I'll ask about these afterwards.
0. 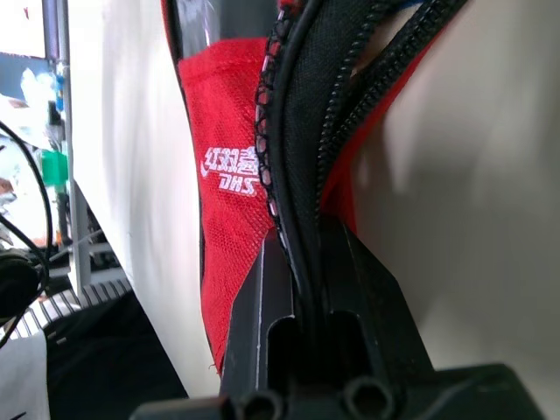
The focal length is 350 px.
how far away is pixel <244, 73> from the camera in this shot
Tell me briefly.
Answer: 11.4 centimetres or so.
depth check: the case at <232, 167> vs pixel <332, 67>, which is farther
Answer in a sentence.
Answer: I'd go with the case at <232, 167>.
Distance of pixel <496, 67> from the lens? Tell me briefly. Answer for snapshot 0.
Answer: Roughly 7.1 centimetres.
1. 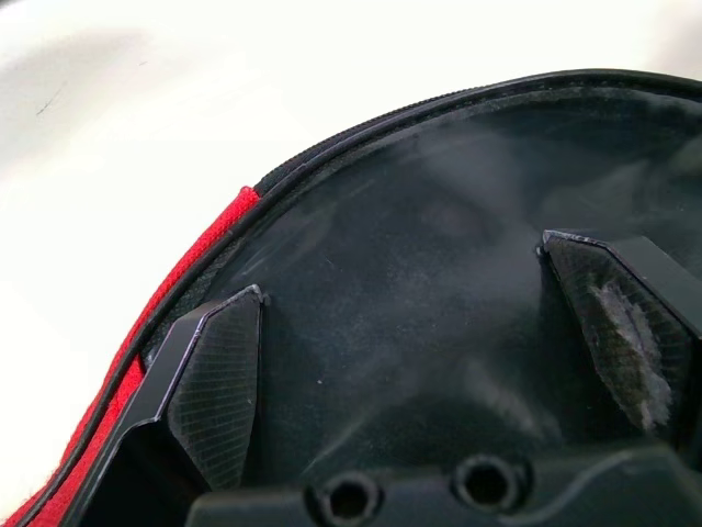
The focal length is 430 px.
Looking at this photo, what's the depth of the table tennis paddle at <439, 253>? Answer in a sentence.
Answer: It's roughly 10.2 centimetres from the lens.
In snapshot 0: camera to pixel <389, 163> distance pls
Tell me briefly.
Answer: Somewhere near 8.9 centimetres.
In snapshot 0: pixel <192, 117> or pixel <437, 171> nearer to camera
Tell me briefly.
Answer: pixel <437, 171>
